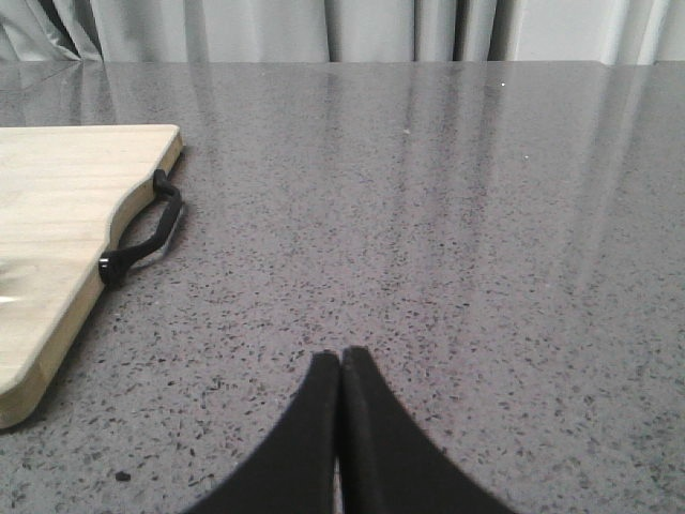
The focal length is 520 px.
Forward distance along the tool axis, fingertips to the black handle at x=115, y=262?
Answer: About 13.2 centimeters, forward only.
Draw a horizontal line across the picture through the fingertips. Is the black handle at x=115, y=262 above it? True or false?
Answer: True.
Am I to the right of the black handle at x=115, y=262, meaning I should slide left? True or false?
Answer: true
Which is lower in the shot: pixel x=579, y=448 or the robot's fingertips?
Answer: In the shot, pixel x=579, y=448 appears lower than the robot's fingertips.
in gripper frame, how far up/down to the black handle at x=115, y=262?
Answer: Shift 2.4 centimeters down.
